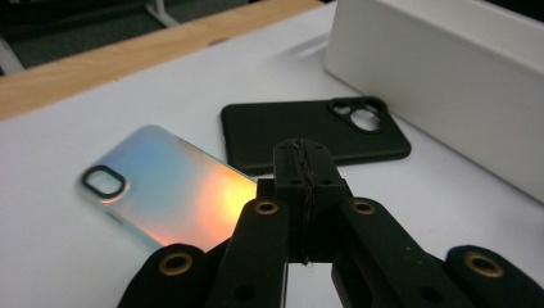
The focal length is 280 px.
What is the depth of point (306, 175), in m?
0.086
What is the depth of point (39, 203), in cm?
18.1
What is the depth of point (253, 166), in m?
0.212
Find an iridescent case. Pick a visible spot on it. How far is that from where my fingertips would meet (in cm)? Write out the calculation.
Where the fingertips would meet: at (295, 172), depth ≈ 11.4 cm
Iridescent case: at (167, 189), depth ≈ 18.9 cm
Forward = object depth - fingertip depth = 18.9 - 11.4 = 7.5 cm
Right of the fingertips ≈ -8.1 cm
Down from the fingertips ≈ 1.6 cm
Straight-line distance = √(forward² + right² + down²) = √(7.5² + (-8.1)² + 1.6²) = 11.2 cm
